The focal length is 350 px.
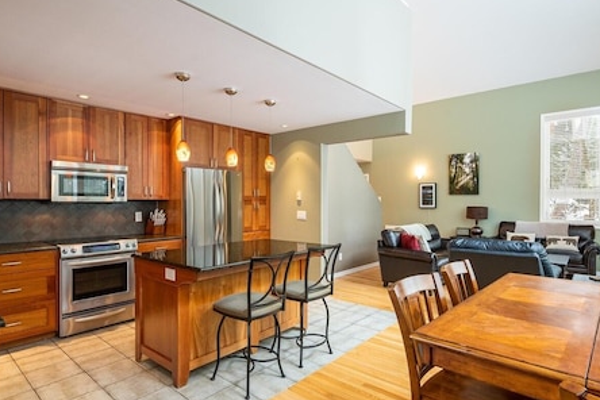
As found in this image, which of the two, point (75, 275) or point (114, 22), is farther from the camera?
point (75, 275)

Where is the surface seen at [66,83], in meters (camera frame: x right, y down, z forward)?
(-2.08, -1.04, 3.03)

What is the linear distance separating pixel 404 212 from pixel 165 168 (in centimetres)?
591

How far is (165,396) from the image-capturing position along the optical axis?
230 cm

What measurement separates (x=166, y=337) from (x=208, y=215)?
82.5 inches

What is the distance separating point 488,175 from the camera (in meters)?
7.32

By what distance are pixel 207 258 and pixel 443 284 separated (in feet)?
5.26

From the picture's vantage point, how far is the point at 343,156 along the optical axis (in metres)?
6.29

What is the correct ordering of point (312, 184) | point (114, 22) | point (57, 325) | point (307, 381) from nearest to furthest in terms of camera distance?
point (114, 22) → point (307, 381) → point (57, 325) → point (312, 184)

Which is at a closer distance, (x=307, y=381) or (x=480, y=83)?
(x=307, y=381)

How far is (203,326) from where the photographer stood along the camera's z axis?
2.61m

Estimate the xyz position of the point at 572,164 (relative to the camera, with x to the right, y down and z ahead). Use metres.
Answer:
(4.94, -0.64, 6.51)

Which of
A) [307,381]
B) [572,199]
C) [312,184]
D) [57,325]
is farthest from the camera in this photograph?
[572,199]

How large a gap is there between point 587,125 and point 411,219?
3.63 meters

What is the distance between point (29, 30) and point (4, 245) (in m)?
2.21

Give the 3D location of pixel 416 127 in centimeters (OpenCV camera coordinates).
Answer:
(272, -168, 825)

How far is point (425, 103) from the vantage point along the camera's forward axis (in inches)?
322

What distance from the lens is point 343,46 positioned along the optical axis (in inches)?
117

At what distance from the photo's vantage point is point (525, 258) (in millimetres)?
3954

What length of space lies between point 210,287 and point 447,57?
5.58m

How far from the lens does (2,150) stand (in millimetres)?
3139

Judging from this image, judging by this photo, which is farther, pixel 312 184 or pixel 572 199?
pixel 572 199

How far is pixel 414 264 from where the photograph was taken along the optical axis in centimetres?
495
